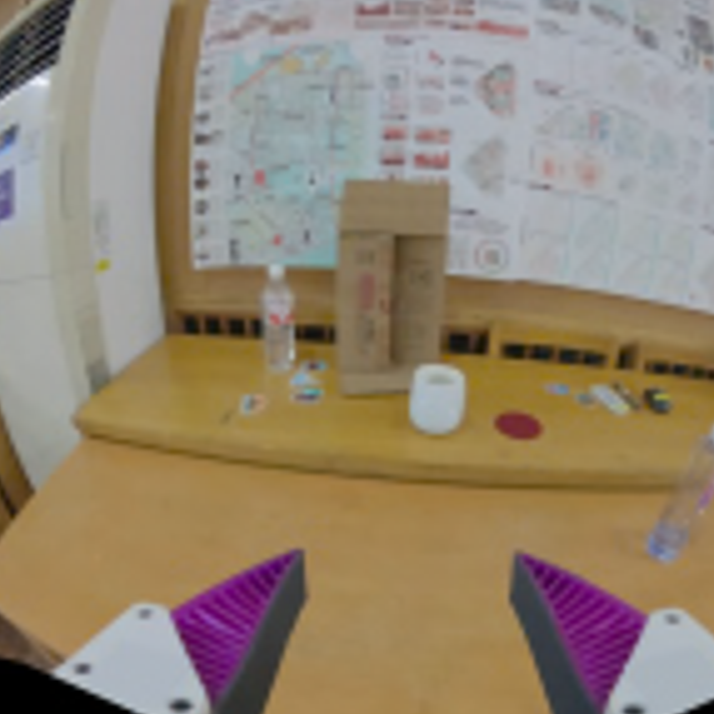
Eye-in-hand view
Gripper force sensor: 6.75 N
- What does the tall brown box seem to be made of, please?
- It seems to be made of cardboard.
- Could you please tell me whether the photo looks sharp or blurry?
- The photo looks rather blurry, with fine details and small text hard to make out.
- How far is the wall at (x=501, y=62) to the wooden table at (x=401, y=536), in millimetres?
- 1013mm.
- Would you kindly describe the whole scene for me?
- A gripper with two purple-ribbed fingers faces a wooden work surface with a raised shelf behind it. On the shelf are a bottle, a tall box, a white cup, a dark red disc and some small items, while another bottle is at the right. Large printed posters cover the board at the back.
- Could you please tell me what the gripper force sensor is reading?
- 6.75 N
